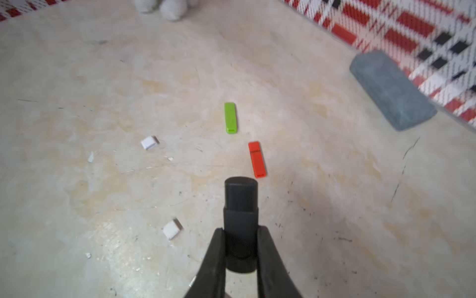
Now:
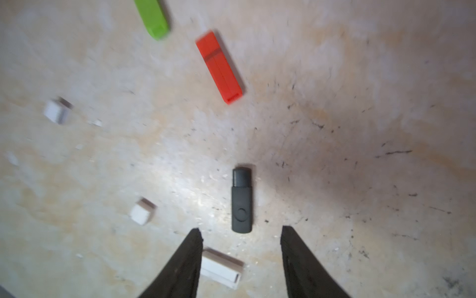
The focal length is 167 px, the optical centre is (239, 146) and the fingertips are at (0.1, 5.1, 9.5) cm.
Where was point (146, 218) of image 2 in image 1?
[174, 234]
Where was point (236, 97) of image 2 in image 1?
[261, 176]
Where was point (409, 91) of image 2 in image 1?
[349, 205]
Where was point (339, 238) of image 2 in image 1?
[309, 294]
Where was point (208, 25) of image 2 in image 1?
[256, 138]
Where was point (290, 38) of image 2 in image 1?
[294, 159]
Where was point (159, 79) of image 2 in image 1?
[220, 151]
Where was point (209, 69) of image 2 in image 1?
[251, 157]
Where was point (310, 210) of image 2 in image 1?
[292, 265]
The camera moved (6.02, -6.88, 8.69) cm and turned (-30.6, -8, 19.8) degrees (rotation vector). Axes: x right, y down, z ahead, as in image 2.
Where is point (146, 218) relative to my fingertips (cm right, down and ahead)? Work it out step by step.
Same point in image 1: (174, 234)
Lens distortion: small
Corrected for the turn = (174, 234) rotated by (30.6, 8, -19.8) degrees = (220, 148)
Shift in x = 220 − 146 = 74 px
Pixels from centre = 220 − 239 = -19 px
Depth = (focal length × move right − pixels from centre × move ahead) ÷ shift = (167 × 6.02 − (-19) × 8.69) ÷ 74 = (1005.34 − (-165.11)) ÷ 74 = 1170.45 ÷ 74 = 15.8 cm
Right of the camera ≈ -8.9 cm
Down from the camera ≈ 6.4 cm
From the fingertips = (right, down, depth) − fingertips = (-8.9, 6.4, 15.8) − (0.1, 5.1, 9.5) = (-9.0, 1.3, 6.3) cm
Would the fingertips close on that exact spot? no
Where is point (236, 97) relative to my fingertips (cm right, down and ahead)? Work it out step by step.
Same point in image 1: (261, 176)
Lens distortion: small
Corrected for the turn = (261, 176) rotated by (30.6, 8, -19.8) degrees = (281, 70)
Shift in x = 281 − 236 = 45 px
Pixels from centre = 281 − 239 = 42 px
Depth = (focal length × move right − pixels from centre × move ahead) ÷ shift = (167 × 6.02 − 42 × 8.69) ÷ 45 = (1005.34 − 364.98) ÷ 45 = 640.36 ÷ 45 = 14.2 cm
Right of the camera ≈ -0.2 cm
Down from the camera ≈ -3.9 cm
From the fingertips = (right, down, depth) − fingertips = (-0.2, -3.9, 14.2) − (0.1, 5.1, 9.5) = (-0.3, -9.0, 4.7) cm
Would the fingertips close on that exact spot? no
